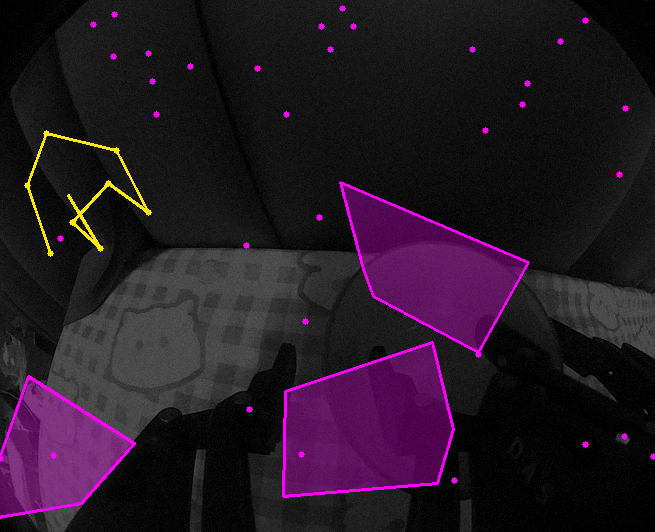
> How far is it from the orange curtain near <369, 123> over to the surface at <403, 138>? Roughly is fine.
about 22 mm
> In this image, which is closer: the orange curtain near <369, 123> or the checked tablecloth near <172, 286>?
the orange curtain
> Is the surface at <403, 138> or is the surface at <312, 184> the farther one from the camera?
the surface at <312, 184>
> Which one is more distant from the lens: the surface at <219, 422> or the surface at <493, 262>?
the surface at <493, 262>
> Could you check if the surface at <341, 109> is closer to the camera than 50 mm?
no
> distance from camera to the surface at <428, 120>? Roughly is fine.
about 111 mm
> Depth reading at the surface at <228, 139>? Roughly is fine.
about 123 mm
